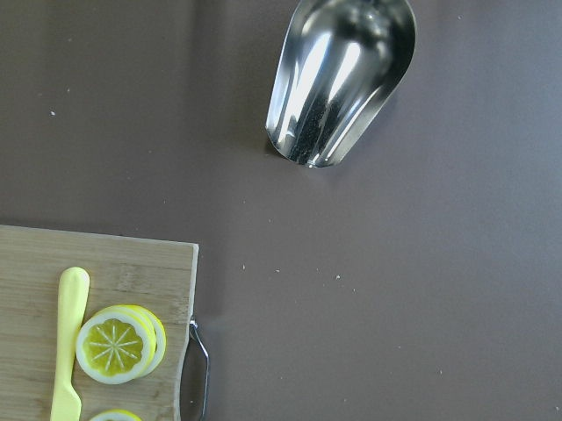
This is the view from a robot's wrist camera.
Question: Depth to the point at (253, 116), please.
1: 74.4 cm
2: 160.1 cm
3: 34.6 cm
4: 344.5 cm
Answer: 3

Question: If I'm looking through this camera, how far away is the point at (358, 44)?
1: 12.3 cm
2: 52.5 cm
3: 19.9 cm
4: 32.3 cm
Answer: 4

Question: Determine whether the point at (422, 346) is located at a distance greater than 60 cm from the camera.
1: Yes
2: No
Answer: 2

